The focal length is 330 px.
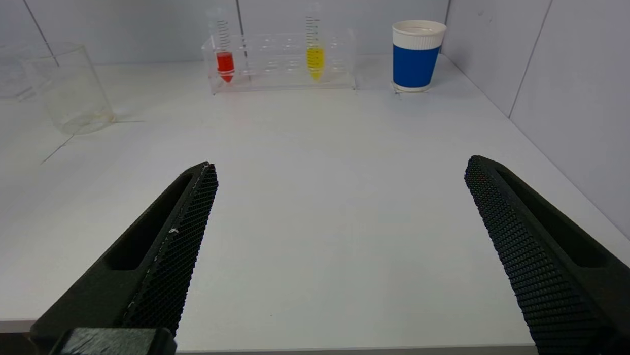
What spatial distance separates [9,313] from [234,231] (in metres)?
0.17

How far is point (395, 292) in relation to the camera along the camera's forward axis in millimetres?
241

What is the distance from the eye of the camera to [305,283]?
0.25m

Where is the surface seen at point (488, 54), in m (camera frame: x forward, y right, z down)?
(0.496, 0.261, -0.185)

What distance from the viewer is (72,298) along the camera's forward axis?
2.74 inches

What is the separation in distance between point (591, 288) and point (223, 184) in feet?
1.07

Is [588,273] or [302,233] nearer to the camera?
[588,273]

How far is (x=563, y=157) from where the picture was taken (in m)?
0.35

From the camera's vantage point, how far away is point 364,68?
2.021ft

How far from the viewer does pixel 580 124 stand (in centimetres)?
32.5

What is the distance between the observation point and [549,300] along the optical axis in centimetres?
7.9

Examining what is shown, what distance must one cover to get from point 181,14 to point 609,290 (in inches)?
28.92

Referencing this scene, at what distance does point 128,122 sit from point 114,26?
0.992 ft

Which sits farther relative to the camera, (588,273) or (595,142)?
(595,142)

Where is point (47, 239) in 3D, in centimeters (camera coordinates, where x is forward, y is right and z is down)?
(29.7, -24.3, 5.7)

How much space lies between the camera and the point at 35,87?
1.352ft

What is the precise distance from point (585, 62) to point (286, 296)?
1.156 feet

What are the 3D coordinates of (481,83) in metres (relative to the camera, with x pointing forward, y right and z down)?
(0.520, 0.263, -0.149)

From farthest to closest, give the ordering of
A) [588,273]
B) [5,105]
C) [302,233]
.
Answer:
1. [5,105]
2. [302,233]
3. [588,273]

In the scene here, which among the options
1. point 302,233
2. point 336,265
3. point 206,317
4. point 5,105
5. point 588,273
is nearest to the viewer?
point 588,273

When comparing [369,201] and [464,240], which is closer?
[464,240]

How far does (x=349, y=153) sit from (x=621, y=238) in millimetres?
261

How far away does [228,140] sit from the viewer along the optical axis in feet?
1.40
